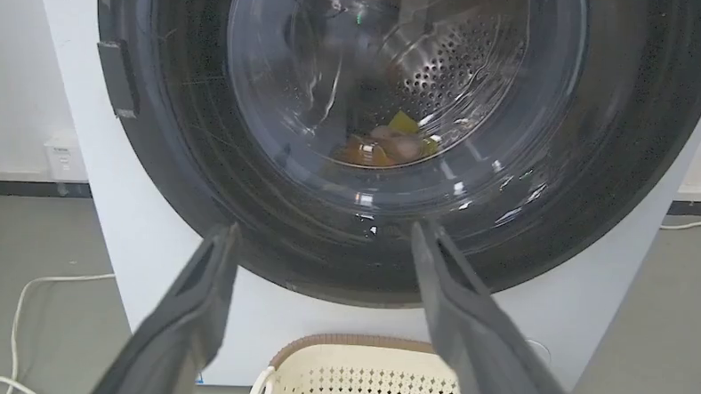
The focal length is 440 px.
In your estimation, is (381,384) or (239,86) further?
(381,384)

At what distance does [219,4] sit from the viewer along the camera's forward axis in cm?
36.0

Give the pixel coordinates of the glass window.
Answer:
(406, 57)

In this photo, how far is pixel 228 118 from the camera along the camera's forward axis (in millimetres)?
405

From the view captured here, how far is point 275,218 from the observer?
1.413 feet

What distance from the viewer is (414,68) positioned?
16.65 inches

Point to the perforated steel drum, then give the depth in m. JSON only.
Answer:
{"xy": [467, 68], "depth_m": 0.422}

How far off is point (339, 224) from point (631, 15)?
1.002 feet

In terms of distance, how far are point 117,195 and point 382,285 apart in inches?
11.49

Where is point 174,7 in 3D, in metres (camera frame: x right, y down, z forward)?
(-0.140, -0.151, 0.341)

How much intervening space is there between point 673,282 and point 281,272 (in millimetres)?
866

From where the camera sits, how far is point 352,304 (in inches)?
18.62

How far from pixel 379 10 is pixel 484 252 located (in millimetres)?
253

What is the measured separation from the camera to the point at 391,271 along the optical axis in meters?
0.452

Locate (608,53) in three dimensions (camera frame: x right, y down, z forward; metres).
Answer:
(0.212, -0.118, 0.364)

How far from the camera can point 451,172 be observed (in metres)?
0.467

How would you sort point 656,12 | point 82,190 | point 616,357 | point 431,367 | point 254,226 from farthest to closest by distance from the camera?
point 82,190 → point 616,357 → point 431,367 → point 254,226 → point 656,12

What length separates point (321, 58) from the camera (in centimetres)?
41.3

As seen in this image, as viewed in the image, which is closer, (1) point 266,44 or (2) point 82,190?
(1) point 266,44
